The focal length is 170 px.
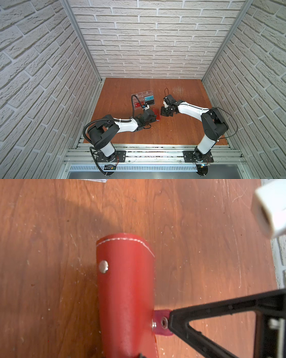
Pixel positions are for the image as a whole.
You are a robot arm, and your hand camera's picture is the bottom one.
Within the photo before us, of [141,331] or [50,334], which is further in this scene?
[50,334]

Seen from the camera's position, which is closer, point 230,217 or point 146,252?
point 146,252

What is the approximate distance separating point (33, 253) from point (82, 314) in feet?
0.181

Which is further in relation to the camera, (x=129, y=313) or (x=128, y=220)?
(x=128, y=220)

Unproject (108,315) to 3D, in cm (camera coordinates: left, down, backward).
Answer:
(1.8, 2.1, -8.3)

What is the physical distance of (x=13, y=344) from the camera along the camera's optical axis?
9.7 centimetres

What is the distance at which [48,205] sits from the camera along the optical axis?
12.2 centimetres

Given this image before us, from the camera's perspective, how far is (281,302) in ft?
0.339

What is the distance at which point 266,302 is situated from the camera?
109 millimetres

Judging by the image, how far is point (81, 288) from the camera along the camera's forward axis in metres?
0.132

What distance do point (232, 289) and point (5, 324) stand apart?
33.6 cm

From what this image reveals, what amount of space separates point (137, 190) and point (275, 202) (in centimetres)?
12.3

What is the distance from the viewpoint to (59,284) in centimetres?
12.0

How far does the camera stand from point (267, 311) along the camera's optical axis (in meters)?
0.106

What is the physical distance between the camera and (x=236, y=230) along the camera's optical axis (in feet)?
1.251

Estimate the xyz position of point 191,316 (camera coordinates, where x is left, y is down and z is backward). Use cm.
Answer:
(-3.6, 3.5, -13.7)

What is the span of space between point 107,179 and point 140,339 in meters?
0.140

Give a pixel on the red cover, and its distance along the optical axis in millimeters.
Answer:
[125,293], 85 millimeters
